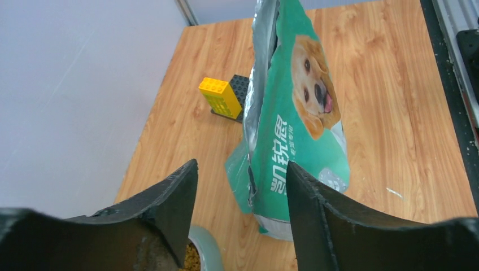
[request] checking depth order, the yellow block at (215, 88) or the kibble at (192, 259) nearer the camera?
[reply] the kibble
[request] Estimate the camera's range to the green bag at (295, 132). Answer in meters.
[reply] 0.218 meters
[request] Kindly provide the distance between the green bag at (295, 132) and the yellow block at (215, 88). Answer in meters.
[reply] 0.332 meters
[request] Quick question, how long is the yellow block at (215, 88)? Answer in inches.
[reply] 4.5 inches
